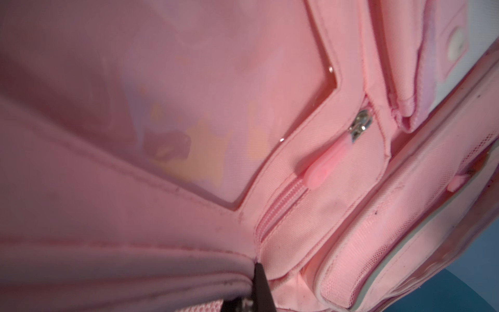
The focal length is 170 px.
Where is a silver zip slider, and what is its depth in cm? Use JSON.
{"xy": [362, 120], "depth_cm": 8.4}
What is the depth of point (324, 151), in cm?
8.1
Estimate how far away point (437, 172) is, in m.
0.120
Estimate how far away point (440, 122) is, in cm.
10.4
